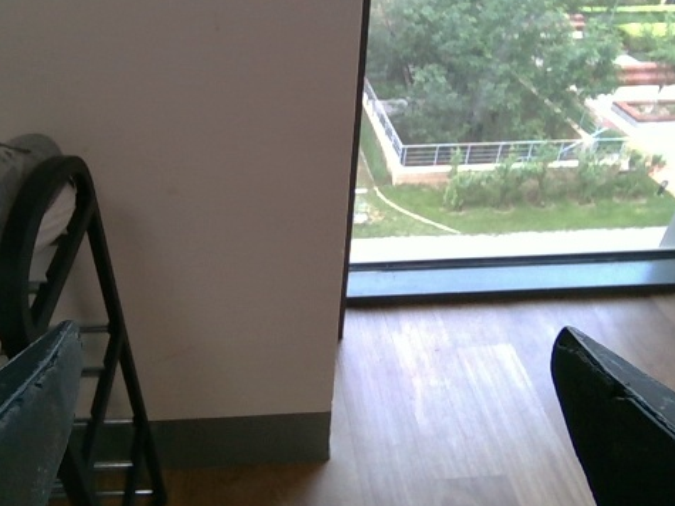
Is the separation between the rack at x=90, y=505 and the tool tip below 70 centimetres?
yes
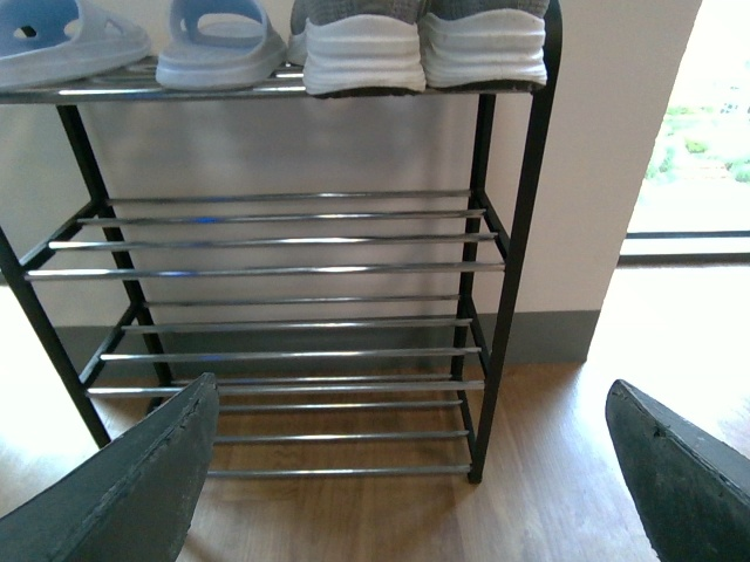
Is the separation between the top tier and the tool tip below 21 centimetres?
no
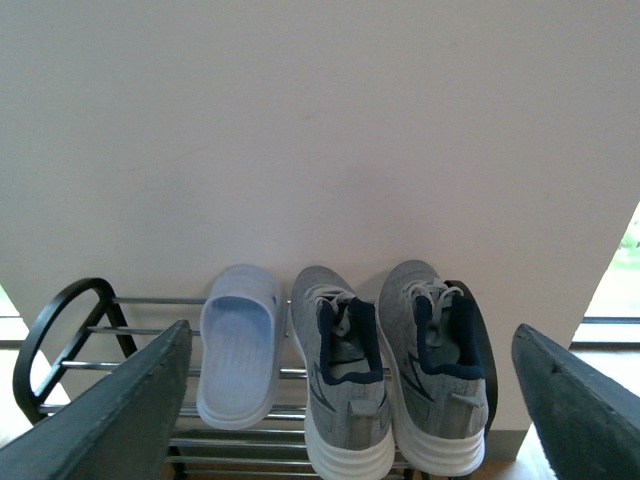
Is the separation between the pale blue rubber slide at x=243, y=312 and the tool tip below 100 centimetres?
yes
